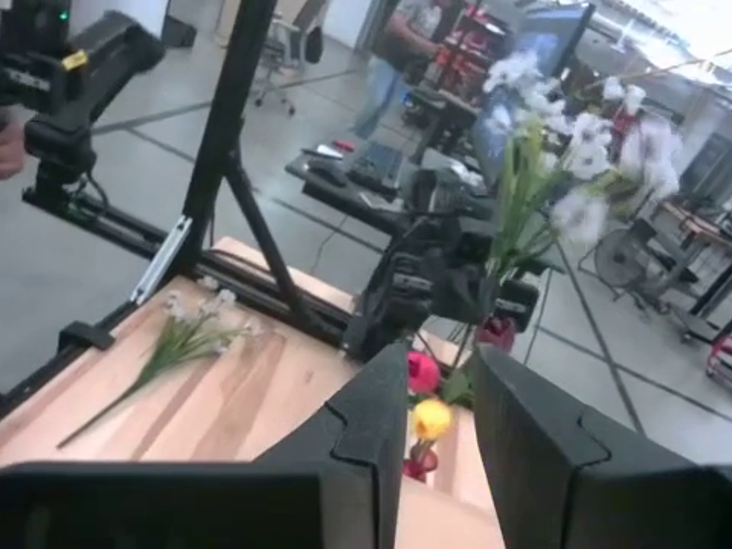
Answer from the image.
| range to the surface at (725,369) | 3.70 meters |
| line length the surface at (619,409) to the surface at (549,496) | 3.21 meters |
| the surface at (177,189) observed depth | 2.84 meters |
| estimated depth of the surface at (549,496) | 0.06 meters |
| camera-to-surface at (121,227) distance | 0.87 meters |
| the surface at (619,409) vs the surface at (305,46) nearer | the surface at (619,409) |
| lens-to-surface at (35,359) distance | 1.58 meters |
